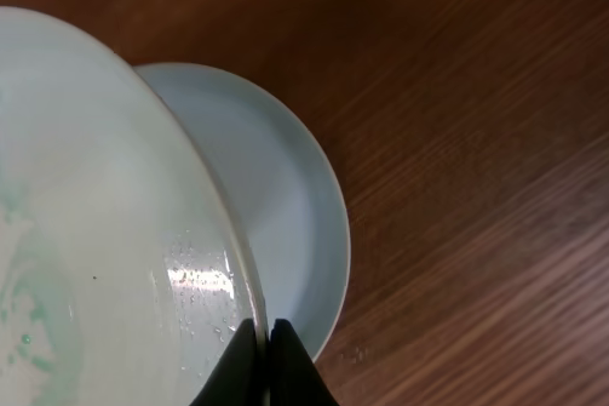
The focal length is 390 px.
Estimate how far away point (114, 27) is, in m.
0.223
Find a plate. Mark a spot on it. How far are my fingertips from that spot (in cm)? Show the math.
Where the fingertips would meet: at (264, 336), depth ≈ 9.5 cm
Plate: at (259, 147), depth ≈ 20.1 cm
Forward = object depth - fingertip depth = 20.1 - 9.5 = 10.6 cm
Right of the fingertips ≈ -0.3 cm
Down from the fingertips ≈ -5.8 cm
Distance = √(forward² + right² + down²) = √(10.6² + (-0.3)² + (-5.8)²) = 12.1 cm
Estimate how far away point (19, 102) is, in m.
0.130
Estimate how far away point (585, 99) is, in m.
0.180
